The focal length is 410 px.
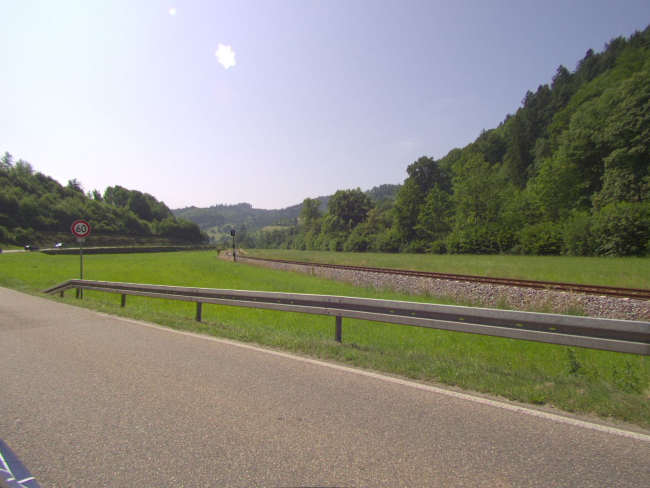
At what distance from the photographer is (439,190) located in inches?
2972

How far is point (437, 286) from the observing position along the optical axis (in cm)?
1877

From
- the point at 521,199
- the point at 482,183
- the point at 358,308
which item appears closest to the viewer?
the point at 358,308

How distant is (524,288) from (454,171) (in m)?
53.6

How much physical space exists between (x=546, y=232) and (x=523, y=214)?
15304 millimetres

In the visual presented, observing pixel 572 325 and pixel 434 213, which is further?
pixel 434 213

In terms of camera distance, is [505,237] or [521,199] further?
[521,199]

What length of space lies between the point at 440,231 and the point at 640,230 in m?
33.4

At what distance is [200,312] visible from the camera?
13.4 metres

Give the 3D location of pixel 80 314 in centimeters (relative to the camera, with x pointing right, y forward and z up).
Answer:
(-628, 1027, -175)

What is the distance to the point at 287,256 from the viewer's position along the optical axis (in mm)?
66737

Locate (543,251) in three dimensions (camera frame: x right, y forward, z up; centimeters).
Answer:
(2797, 5270, -96)

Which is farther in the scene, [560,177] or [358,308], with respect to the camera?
[560,177]

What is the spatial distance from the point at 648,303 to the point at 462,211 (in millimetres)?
72271

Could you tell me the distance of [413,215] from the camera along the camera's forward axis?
77.8 meters

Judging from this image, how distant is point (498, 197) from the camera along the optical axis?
6452 centimetres

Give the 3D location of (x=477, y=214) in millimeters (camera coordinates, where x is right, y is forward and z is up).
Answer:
(24640, 65943, 4568)

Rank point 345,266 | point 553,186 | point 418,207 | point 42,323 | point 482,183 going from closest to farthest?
point 42,323 < point 345,266 < point 553,186 < point 482,183 < point 418,207

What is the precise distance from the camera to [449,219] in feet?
229

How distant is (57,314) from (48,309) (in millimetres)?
1352

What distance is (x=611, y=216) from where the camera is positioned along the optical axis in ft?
144

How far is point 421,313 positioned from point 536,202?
51.6 m

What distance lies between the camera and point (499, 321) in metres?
11.9
